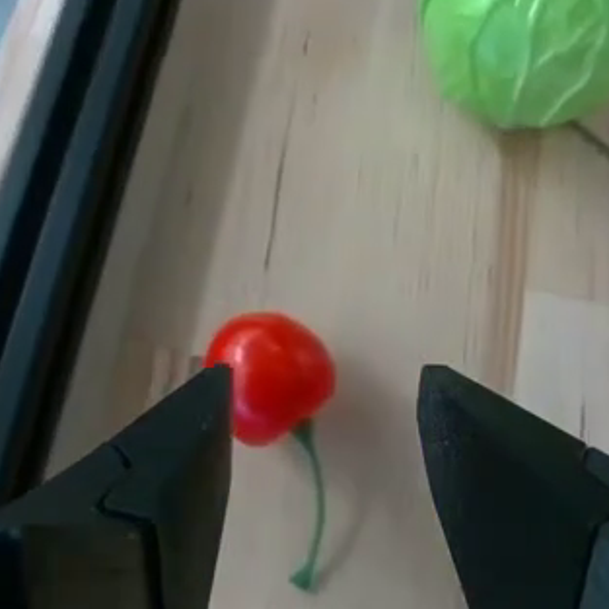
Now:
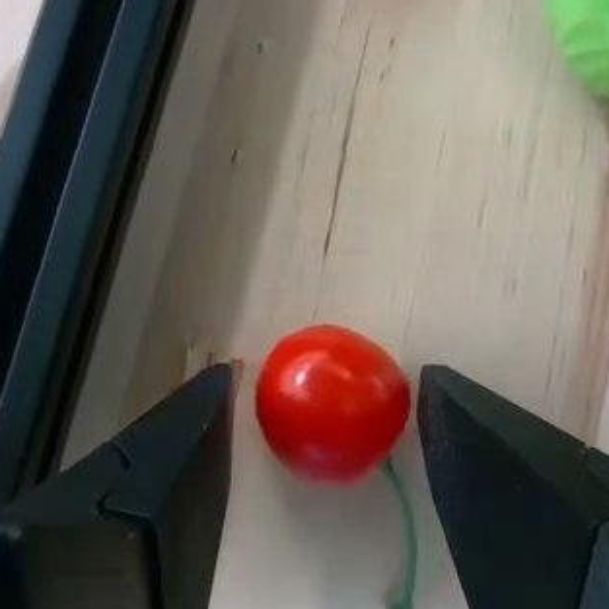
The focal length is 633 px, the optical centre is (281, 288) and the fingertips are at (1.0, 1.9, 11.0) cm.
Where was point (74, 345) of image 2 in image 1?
[59, 347]
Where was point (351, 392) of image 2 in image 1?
[279, 362]
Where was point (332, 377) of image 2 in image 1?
[264, 349]
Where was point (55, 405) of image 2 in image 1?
[42, 396]
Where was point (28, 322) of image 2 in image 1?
[15, 327]
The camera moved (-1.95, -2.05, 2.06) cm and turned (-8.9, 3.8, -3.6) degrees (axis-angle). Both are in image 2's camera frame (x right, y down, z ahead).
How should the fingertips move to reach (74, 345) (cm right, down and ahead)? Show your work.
Match in image 1: (59, 347)
Lens distortion: small
With the camera's turn undone = (59, 347) rotated by (8.9, -3.8, 3.6) degrees = (11, 233)
Shift in y = 233 - 345 = -112 px
Pixels from centre = 233 - 288 = -55 px
Depth = (focal length · move down - pixels from centre · move ahead) / shift = (633 · (-2.05) - (-55) · 2.06) / (-112) = (-1297.65 - (-113.3)) / (-112) = -1184.35 / (-112) = 10.6 cm
Right of the camera = (x - centre x) · depth / focal length = (74 - 281) · 10.6 / 633 = -3.5 cm
Down from the camera = (y - centre y) · depth / focal length = (345 - 288) · 10.6 / 633 = 1.0 cm
Offset = (right, down, depth) - fingertips = (-3.5, 1.0, 10.6) - (1.0, 1.9, 11.0) = (-4.5, -0.9, -0.4) cm
If I closed now, would that point be between the fingertips? maybe
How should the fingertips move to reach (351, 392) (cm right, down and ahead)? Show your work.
Match in image 1: (279, 362)
Lens distortion: small
With the camera's turn undone = (279, 362) rotated by (8.9, -3.8, 3.6) degrees = (235, 262)
Shift in y = 262 - 392 = -130 px
Pixels from centre = 262 - 288 = -26 px
Depth = (focal length · move down - pixels from centre · move ahead) / shift = (633 · (-2.05) - (-26) · 2.06) / (-130) = (-1297.65 - (-53.56)) / (-130) = -1244.09 / (-130) = 9.6 cm
Right of the camera = (x - centre x) · depth / focal length = (351 - 281) · 9.6 / 633 = 1.1 cm
Down from the camera = (y - centre y) · depth / focal length = (392 - 288) · 9.6 / 633 = 1.6 cm
Offset = (right, down, depth) - fingertips = (1.1, 1.6, 9.6) - (1.0, 1.9, 11.0) = (0.1, -0.3, -1.4) cm
If I closed now, would that point be between the fingertips? yes
